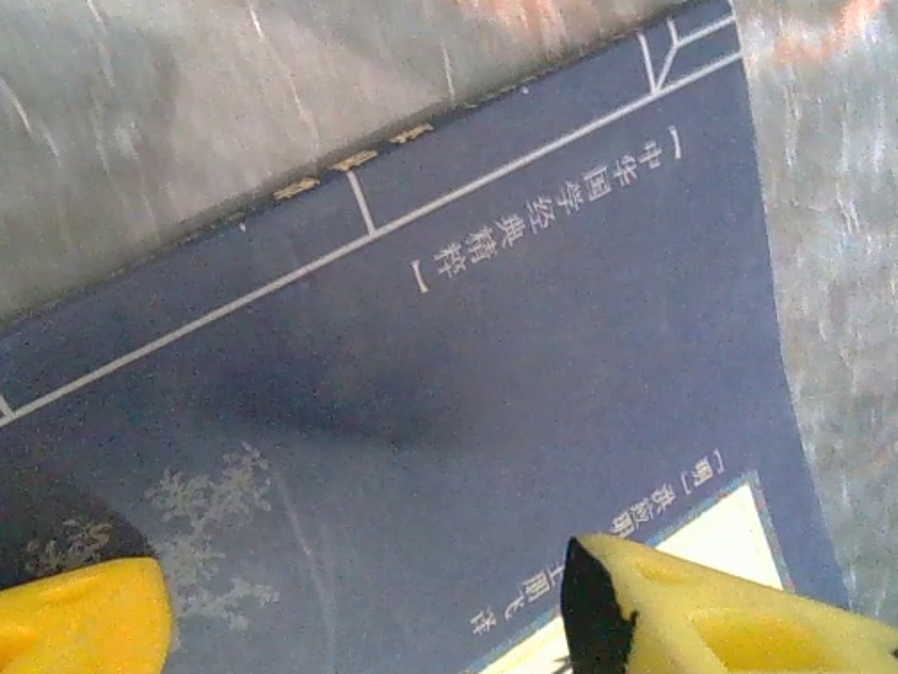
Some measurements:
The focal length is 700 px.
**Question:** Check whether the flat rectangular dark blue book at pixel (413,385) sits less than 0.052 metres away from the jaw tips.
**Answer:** yep

